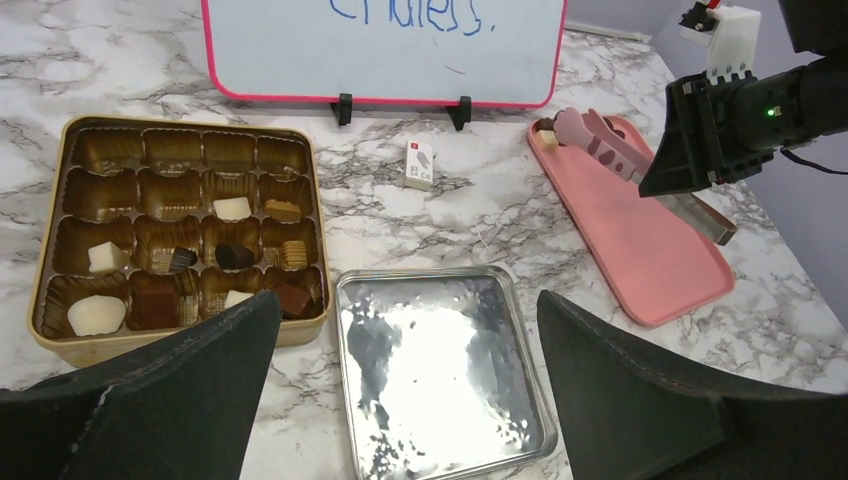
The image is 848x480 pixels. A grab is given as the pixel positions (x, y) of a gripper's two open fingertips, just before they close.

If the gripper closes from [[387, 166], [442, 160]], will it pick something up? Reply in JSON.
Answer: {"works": true}

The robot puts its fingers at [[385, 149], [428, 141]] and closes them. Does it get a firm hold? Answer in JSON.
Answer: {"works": false, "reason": "slips"}

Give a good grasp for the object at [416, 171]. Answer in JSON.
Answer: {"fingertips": [[394, 162], [436, 172]]}

